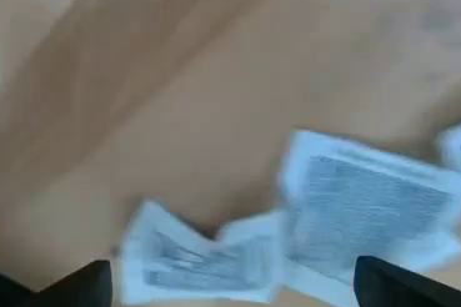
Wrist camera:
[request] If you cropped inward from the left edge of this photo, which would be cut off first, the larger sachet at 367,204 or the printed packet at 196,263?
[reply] the printed packet
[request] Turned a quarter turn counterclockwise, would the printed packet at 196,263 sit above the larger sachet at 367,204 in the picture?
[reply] no
